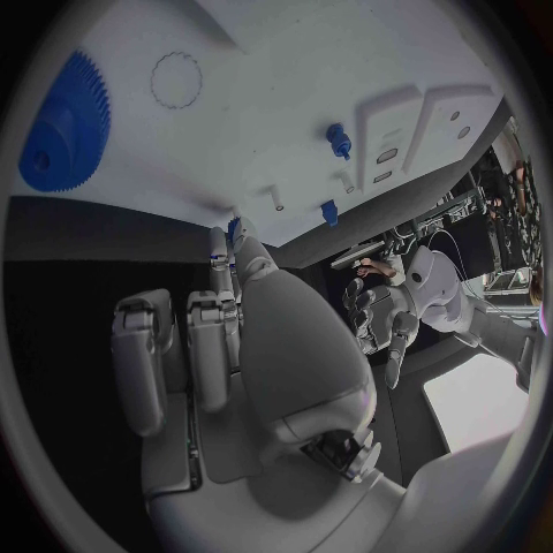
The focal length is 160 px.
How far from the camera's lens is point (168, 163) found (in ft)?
0.237

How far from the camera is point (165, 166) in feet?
0.240

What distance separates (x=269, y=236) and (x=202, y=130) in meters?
0.179

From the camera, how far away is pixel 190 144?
0.069 m

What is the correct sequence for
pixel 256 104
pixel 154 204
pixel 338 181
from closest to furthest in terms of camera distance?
1. pixel 256 104
2. pixel 154 204
3. pixel 338 181

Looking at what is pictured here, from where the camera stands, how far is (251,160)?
0.098 meters

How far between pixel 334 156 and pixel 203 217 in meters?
0.130

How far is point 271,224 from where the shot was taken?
204 millimetres

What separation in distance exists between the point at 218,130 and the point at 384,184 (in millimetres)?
211

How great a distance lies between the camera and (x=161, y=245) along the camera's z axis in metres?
0.157

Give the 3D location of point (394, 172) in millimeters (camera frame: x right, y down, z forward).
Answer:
(147, -100, 134)

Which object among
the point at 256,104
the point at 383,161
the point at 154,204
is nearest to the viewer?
the point at 256,104

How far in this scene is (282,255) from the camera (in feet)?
1.248

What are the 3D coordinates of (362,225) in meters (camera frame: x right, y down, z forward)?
(0.230, -0.105, 0.347)

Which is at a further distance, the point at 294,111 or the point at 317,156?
the point at 317,156

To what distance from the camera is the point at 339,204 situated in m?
0.205

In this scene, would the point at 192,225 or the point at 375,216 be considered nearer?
the point at 192,225

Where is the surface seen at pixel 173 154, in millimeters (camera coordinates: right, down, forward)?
(-58, -58, 69)

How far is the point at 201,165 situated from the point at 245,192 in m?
0.050

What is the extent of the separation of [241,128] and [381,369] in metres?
3.381

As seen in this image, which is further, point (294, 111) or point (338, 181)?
point (338, 181)

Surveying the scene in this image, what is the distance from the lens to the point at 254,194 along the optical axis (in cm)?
13.5

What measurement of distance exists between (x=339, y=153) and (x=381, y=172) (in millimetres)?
90
